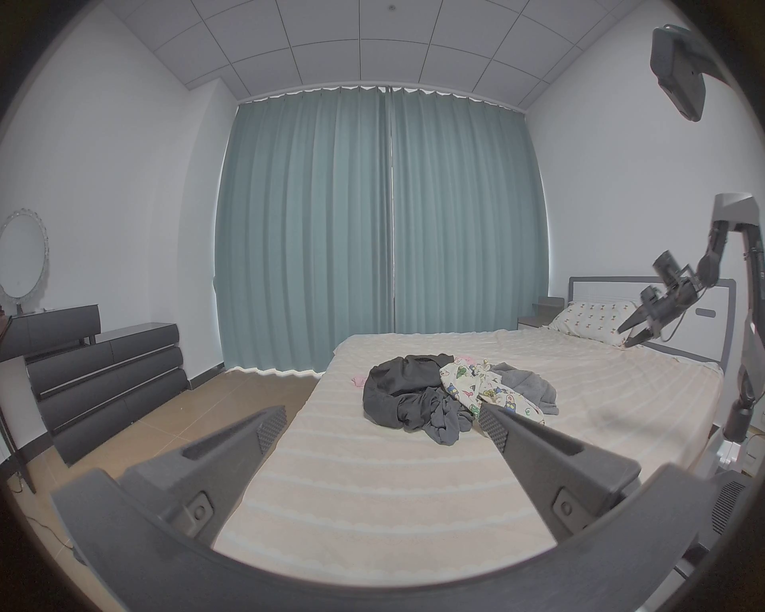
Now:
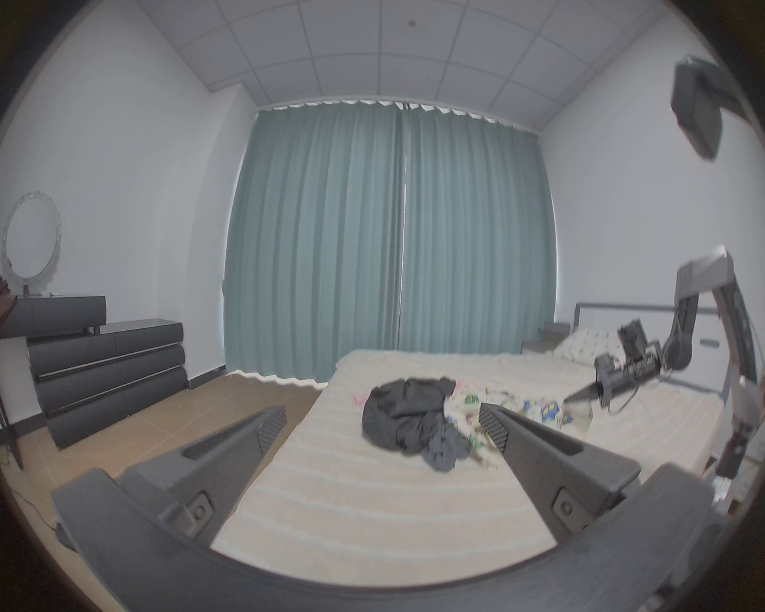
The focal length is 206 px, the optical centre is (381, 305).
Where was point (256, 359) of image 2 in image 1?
[254, 353]
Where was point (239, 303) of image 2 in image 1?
[232, 299]
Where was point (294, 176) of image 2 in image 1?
[278, 167]
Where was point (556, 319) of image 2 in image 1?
[550, 294]
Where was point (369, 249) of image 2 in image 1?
[359, 234]
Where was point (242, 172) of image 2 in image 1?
[226, 167]
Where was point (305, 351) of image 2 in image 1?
[302, 341]
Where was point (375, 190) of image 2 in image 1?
[361, 175]
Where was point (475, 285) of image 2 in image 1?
[467, 264]
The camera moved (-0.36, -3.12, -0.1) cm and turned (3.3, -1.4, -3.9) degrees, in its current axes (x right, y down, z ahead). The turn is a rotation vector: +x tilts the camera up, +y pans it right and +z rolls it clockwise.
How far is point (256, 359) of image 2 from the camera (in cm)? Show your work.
Match in image 1: (254, 353)
Lens distortion: too large to triangulate
Estimated depth ≈ 177.8 cm
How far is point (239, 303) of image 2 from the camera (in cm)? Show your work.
Match in image 1: (232, 299)
Lens distortion: too large to triangulate
Estimated depth ≈ 171.8 cm
